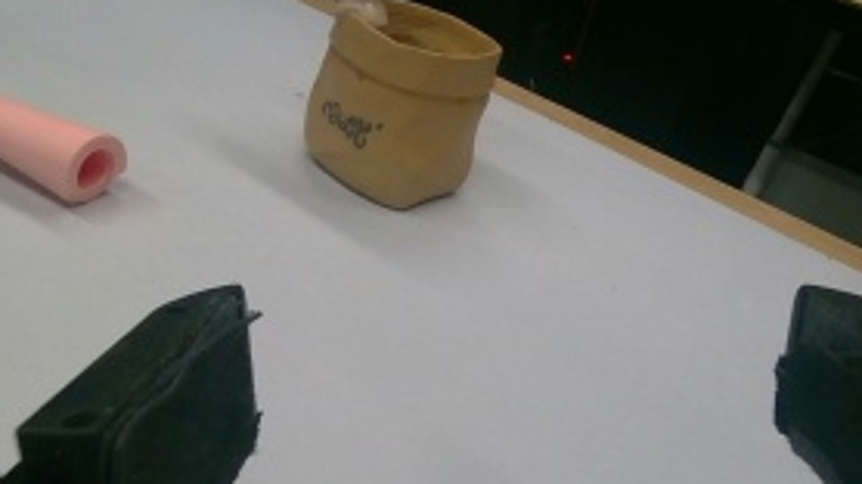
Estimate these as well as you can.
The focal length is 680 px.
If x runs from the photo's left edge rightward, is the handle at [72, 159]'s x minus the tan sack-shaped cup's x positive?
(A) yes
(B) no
(B)
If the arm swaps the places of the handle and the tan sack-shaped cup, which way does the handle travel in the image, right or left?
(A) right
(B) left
(A)
